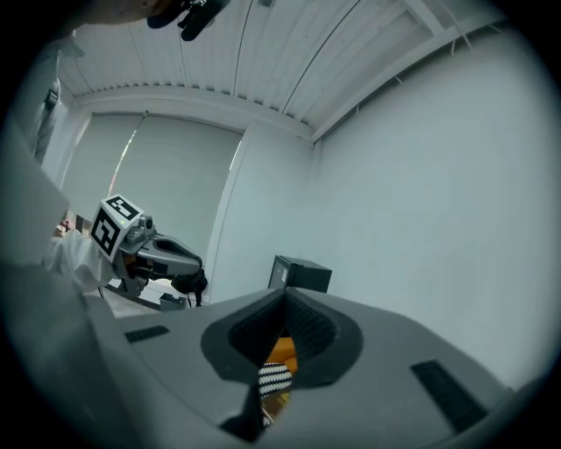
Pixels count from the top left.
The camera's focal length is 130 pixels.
Q1. Is pixel (392, 221) out past 0.3 meters from the camera? True or false?
A1. True

Q2. Please estimate how far pixel (216, 183) lies from pixel (210, 152).
A2. 0.45 meters

Q3. What is the distance between the camera and pixel (210, 152)?
A3. 1.45 meters

Q4. What's the camera's distance to pixel (312, 160)?
A4. 1.73 meters

Q5. Please tell me the depth of pixel (261, 267) as seen from the camera.
A5. 1.42 meters

Q6. What's the range from the camera to pixel (216, 183)?
A6. 1.45 meters

Q7. what is distance of pixel (203, 247) to the camera
A7. 1.35 meters

Q8. So how far away from us is pixel (217, 297) in this picture?
A8. 1.25 meters

